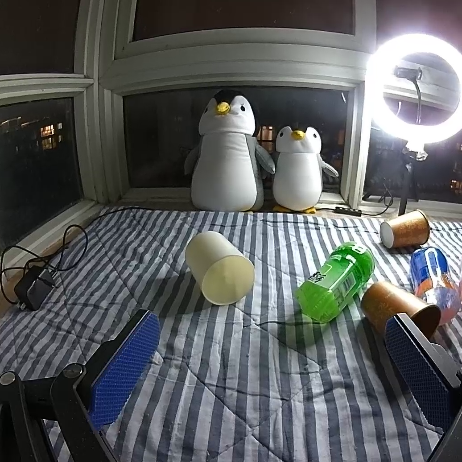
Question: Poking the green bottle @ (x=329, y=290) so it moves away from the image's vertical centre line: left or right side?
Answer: left

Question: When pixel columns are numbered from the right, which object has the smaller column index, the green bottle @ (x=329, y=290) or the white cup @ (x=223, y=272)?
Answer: the green bottle

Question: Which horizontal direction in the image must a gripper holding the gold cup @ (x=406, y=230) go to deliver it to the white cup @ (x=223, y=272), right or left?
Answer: left

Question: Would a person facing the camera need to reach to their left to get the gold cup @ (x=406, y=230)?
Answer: yes

